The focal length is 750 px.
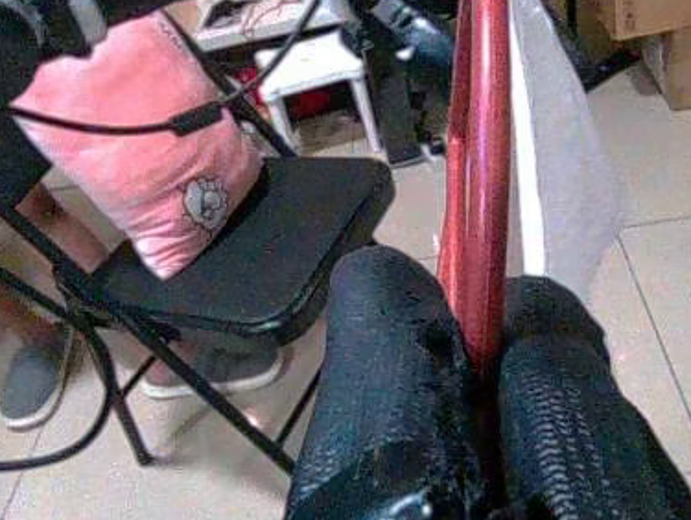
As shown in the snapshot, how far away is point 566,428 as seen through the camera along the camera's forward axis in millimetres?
63

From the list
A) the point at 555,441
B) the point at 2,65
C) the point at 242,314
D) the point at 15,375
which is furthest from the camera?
the point at 15,375

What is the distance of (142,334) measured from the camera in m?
0.979

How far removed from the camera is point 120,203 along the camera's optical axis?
980 millimetres

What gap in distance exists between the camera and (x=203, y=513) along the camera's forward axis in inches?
45.01

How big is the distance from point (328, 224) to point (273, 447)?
12.12 inches

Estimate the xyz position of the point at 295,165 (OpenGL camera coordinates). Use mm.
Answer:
(-72, 141, -1116)

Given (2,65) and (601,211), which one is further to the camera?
(2,65)

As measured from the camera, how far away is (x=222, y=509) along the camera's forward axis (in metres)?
1.139

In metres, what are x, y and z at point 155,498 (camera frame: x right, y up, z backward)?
(-0.290, -0.368, -1.190)

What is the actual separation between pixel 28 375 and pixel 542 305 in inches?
58.75

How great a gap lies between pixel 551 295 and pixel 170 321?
92.1 centimetres

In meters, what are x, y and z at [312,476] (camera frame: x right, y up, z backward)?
(-0.003, -0.018, -0.064)

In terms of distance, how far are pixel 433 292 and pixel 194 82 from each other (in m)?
0.979

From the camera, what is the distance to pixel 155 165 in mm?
970

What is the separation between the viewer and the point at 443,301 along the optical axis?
0.083 metres

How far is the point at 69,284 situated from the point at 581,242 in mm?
908

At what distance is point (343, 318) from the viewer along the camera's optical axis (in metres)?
0.080

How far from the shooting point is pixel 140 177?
96.7 centimetres

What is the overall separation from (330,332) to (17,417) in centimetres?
144.9

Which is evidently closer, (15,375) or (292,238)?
(292,238)

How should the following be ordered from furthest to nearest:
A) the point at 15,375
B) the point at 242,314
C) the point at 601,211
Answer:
the point at 15,375 > the point at 242,314 > the point at 601,211
